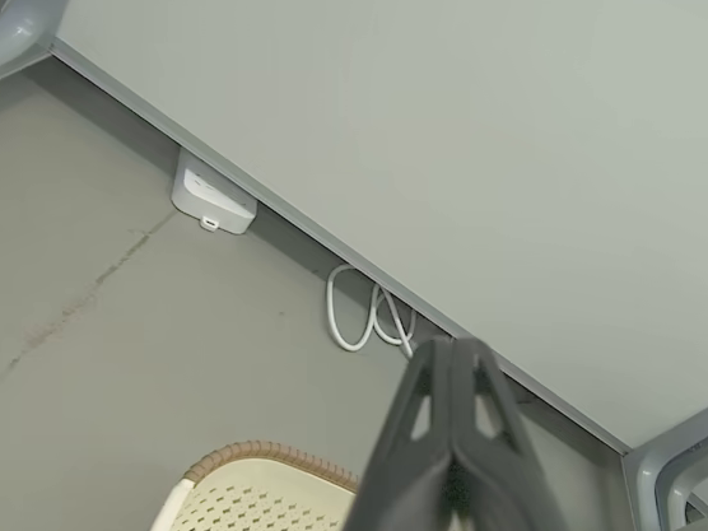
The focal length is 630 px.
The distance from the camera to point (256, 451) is 431mm.
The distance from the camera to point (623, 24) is 557mm.
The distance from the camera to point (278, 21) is 641mm.
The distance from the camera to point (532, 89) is 611mm.
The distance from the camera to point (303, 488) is 460mm.
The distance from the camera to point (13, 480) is 493mm.
